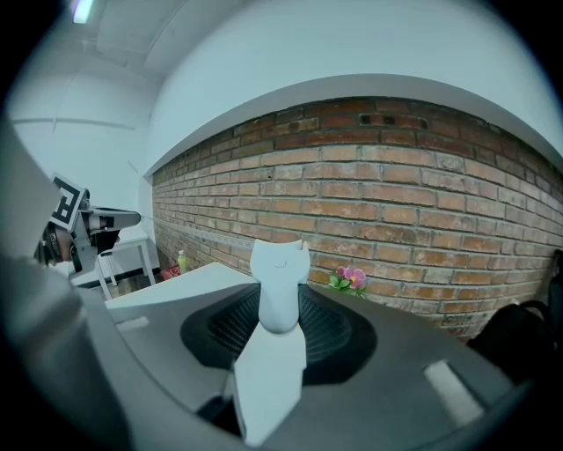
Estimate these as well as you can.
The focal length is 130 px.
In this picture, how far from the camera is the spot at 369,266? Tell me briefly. The spot at 369,266 lies at roughly 0.355 meters from the camera.
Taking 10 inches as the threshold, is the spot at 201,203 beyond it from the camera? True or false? True.
